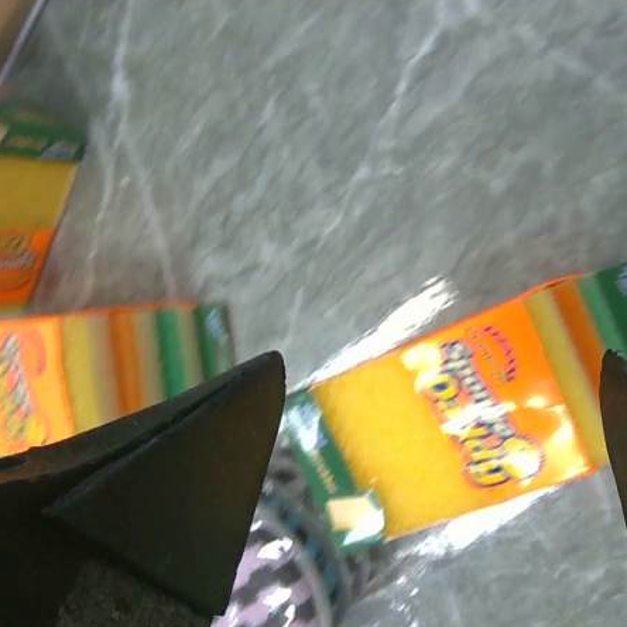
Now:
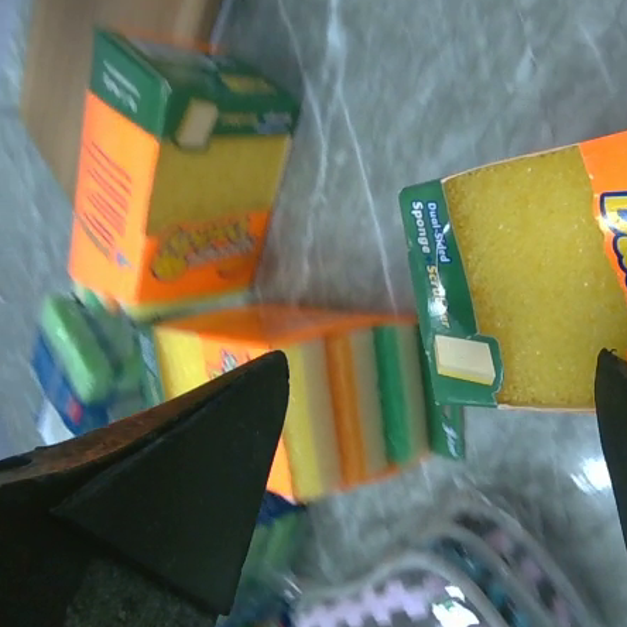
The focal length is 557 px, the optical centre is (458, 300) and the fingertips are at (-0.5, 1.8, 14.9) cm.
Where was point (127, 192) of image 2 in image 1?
out of view
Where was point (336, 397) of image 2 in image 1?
[119, 362]
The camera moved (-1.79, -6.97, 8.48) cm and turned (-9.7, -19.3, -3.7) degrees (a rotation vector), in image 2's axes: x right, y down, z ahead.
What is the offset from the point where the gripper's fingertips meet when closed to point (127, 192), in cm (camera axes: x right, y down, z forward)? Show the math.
Match in image 1: out of view, so can't triangulate
Estimated depth ≈ 25.7 cm
Right of the camera ≈ -15.5 cm
Down from the camera ≈ -5.0 cm
Offset = (right, down, depth) − fingertips = (-15.5, -5.0, 25.7) − (-0.5, 1.8, 14.9) = (-15.0, -6.8, 10.8) cm
Is that point where the fingertips would close? no
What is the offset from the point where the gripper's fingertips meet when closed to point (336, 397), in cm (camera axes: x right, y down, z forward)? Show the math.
Match in image 1: (119, 362)
Lens distortion: small
Corrected for the turn = (119, 362) rotated by (9.7, 19.3, 3.7) degrees = (340, 251)
Parallax in y = 251 − 397 = -146 px
Pixels from centre = 251 − 300 = -49 px
Depth = (focal length × move down − pixels from centre × move ahead) / parallax = (557 × (-6.97) − (-49) × 8.48) / (-146) = (-3882.29 − (-415.52)) / (-146) = -3466.77 / (-146) = 23.7 cm
Right of the camera = (x − centre x) × depth / focal length = (336 − 458) × 23.7 / 557 = -5.2 cm
Down from the camera = (y − centre y) × depth / focal length = (397 − 300) × 23.7 / 557 = 4.1 cm
Offset = (right, down, depth) − fingertips = (-5.2, 4.1, 23.7) − (-0.5, 1.8, 14.9) = (-4.7, 2.3, 8.8) cm
Is that point where the fingertips would close? no
